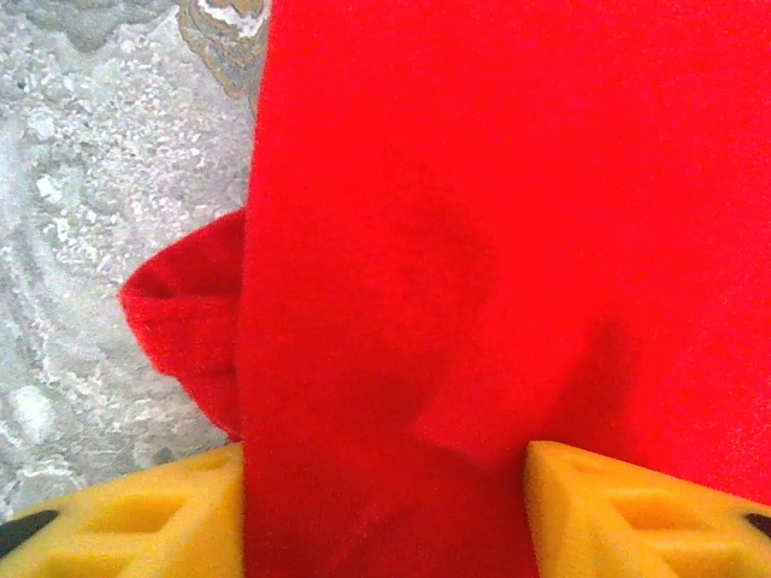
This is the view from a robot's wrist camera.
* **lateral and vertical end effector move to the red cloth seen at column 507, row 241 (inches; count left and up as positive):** [-0.8, 1.6]
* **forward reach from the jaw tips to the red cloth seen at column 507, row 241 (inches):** 0.7
